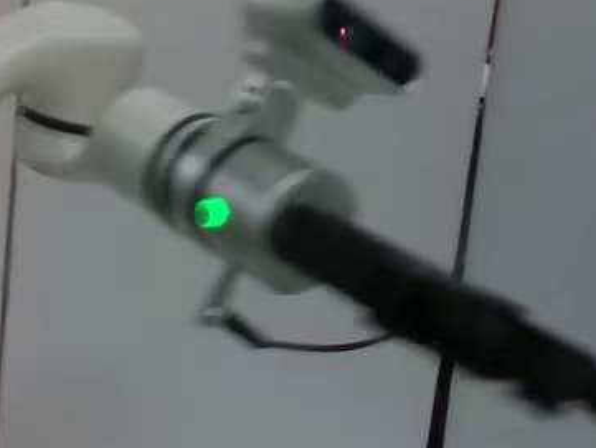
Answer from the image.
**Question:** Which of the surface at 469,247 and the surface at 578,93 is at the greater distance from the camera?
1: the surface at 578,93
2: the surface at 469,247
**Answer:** 2

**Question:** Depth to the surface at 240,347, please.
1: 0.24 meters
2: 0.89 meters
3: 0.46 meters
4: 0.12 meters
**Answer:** 2

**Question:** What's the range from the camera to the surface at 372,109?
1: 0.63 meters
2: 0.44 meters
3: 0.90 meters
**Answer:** 3

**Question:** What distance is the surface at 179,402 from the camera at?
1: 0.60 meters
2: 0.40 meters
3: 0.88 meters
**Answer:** 3

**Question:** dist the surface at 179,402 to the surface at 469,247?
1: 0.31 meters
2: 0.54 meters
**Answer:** 1

